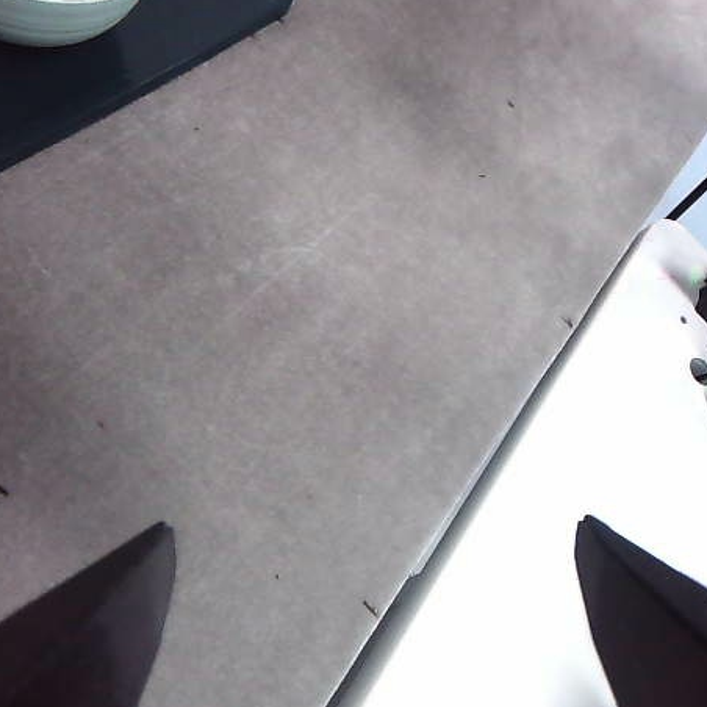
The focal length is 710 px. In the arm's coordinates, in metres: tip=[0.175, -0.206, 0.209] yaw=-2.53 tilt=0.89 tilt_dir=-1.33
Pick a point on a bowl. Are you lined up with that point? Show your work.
Bowl: pixel (30, 16)
Where the gripper would land if it went straight down: (187, 642)
Error right in the image ~ -0.101 m
Error up in the image ~ 0.234 m
Image right, in the arm's axes = (cos(yaw), sin(yaw)) = (cos(-2.53), sin(-2.53)) = (-0.819, -0.574)
Image up, in the arm's axes = (-sin(yaw), cos(yaw)) = (0.574, -0.819)
Move = error right * image right + error up * image up = -0.101 * (-0.819, -0.574) + 0.234 * (0.574, -0.819) = (0.217, -0.134) m
Goal = tip + move = (0.175, -0.206) + (0.217, -0.134) = (0.392, -0.340) m
Length of the move = sqrt(0.217**2 + (-0.134)**2) = 0.255 m
Lined up (within 0.02 m)? 0.255 >= 0.02, so no
